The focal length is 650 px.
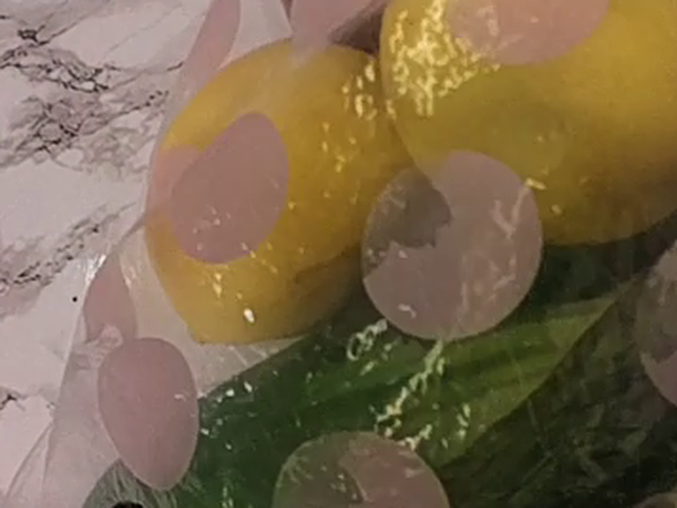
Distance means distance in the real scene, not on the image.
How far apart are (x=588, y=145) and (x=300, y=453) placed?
0.060 m

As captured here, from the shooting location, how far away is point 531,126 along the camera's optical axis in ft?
0.291

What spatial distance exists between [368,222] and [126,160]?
15.7 centimetres

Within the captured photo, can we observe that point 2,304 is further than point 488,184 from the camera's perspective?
Yes

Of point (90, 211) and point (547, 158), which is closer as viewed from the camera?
point (547, 158)

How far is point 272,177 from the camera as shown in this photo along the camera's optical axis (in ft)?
0.336

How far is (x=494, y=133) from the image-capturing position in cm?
9.0

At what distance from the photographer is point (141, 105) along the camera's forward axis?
0.746 feet

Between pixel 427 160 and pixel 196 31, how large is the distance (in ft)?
0.528

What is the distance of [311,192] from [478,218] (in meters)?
0.026

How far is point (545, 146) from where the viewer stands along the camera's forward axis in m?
0.088

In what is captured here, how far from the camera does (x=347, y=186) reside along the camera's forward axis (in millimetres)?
97

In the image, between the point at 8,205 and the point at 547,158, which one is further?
the point at 8,205

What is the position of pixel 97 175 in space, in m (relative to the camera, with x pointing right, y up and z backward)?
(-0.089, 0.028, -0.230)

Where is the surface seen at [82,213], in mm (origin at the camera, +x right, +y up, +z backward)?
(-95, 14, -230)

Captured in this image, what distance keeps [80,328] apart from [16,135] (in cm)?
9.0

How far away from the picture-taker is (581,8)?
8.8cm

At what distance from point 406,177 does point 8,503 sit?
0.223 metres

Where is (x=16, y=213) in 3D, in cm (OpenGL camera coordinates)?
(-13.0, 1.5, -24.2)

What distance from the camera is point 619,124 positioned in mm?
86

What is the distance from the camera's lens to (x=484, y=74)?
91 millimetres
